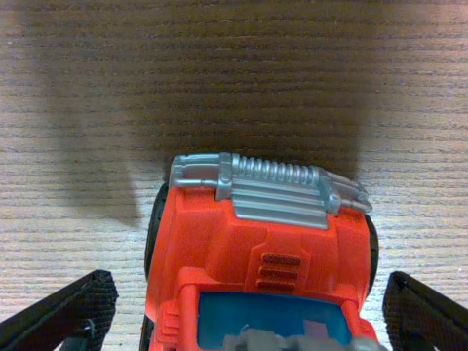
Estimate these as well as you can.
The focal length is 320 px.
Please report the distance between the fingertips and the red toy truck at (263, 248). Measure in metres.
~0.031 metres
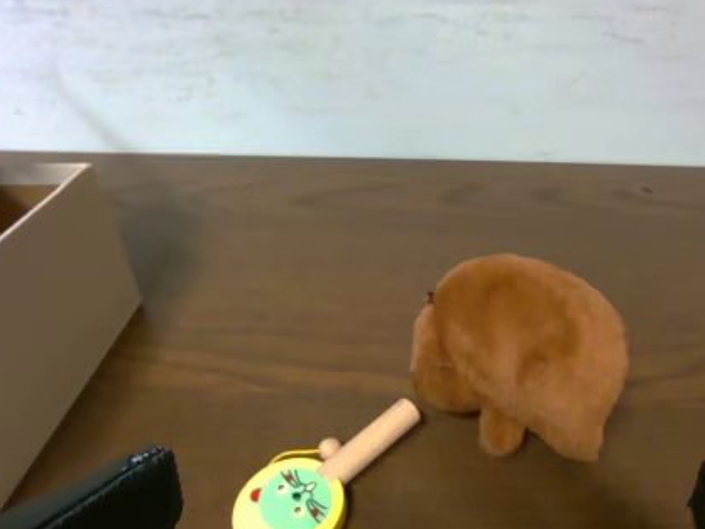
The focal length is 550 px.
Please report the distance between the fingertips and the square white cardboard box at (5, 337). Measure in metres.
~0.251 metres
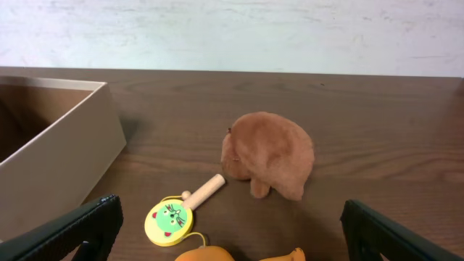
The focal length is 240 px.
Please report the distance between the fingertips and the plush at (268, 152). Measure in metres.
~0.156 metres
